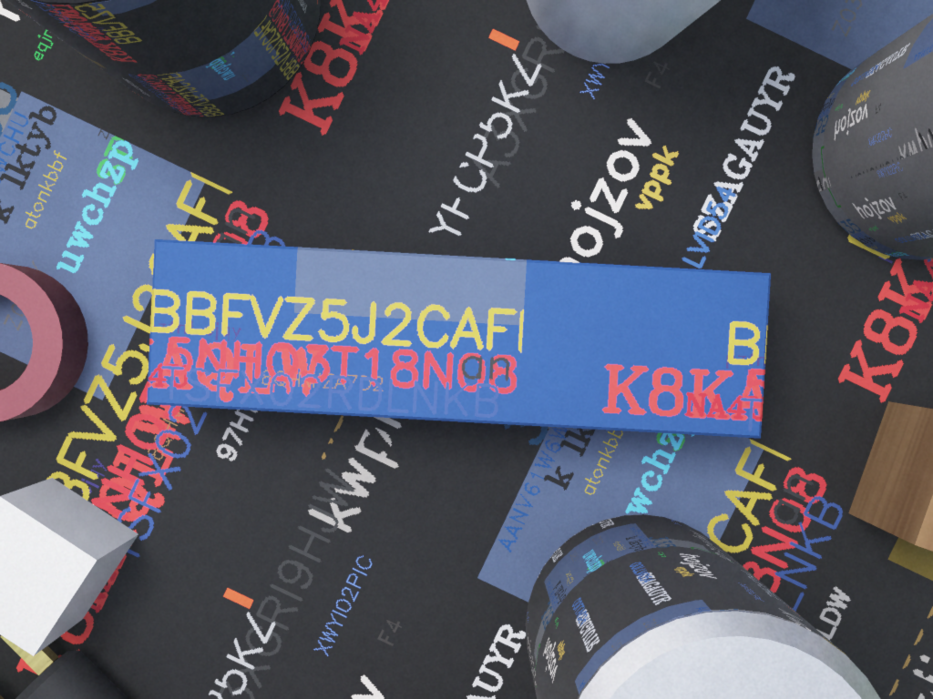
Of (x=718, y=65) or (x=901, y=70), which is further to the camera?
(x=718, y=65)

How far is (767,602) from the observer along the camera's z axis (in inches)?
8.16

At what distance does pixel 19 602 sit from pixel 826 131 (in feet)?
0.920

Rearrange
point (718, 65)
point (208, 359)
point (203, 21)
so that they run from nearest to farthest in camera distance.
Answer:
point (203, 21) → point (208, 359) → point (718, 65)

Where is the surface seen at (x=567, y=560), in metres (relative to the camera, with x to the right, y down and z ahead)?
(0.031, 0.064, 0.277)

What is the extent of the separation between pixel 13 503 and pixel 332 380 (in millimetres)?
101

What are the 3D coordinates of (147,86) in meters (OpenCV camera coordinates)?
(-0.091, -0.075, 0.259)

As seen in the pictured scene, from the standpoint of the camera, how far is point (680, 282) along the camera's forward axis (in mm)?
259

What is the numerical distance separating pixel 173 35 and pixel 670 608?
0.582ft

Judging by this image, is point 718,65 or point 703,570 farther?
point 718,65

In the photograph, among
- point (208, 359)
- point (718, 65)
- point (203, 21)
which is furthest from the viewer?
point (718, 65)

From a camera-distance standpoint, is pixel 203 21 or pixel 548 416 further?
pixel 548 416

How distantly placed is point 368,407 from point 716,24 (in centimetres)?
16.8

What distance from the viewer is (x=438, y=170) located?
0.297 m

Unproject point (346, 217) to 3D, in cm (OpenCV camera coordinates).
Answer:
(-3.9, -4.3, 29.8)

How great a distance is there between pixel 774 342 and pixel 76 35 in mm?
222

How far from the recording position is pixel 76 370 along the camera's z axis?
293mm

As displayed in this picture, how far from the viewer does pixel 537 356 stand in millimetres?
259

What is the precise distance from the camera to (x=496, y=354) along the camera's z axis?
10.21 inches

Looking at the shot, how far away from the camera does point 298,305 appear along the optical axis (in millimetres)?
259

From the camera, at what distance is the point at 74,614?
0.284 metres

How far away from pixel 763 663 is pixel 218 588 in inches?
7.17

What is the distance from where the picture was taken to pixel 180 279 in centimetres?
25.9
